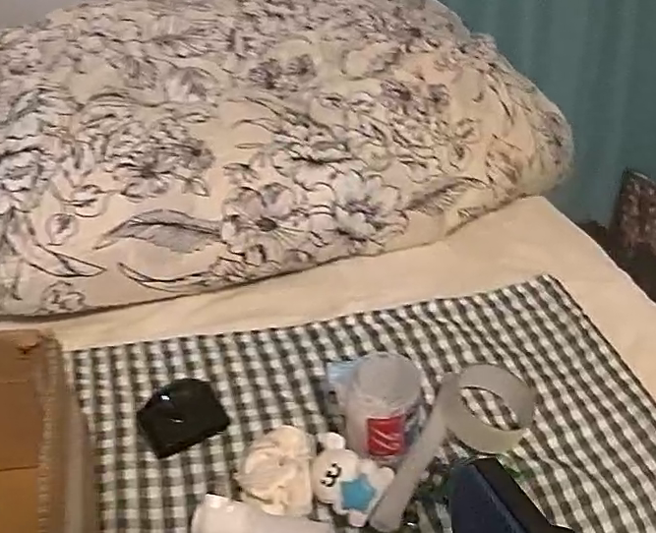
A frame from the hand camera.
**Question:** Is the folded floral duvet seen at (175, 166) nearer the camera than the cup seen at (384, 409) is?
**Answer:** nope

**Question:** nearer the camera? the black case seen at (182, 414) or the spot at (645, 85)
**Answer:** the black case seen at (182, 414)

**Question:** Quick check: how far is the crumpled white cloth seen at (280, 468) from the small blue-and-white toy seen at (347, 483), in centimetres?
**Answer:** 5.3 cm

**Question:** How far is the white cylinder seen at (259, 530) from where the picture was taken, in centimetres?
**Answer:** 40.0 cm

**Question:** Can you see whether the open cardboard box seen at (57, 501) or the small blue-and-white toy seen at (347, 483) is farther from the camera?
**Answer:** the small blue-and-white toy

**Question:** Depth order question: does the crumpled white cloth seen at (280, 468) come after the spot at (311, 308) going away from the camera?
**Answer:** nope

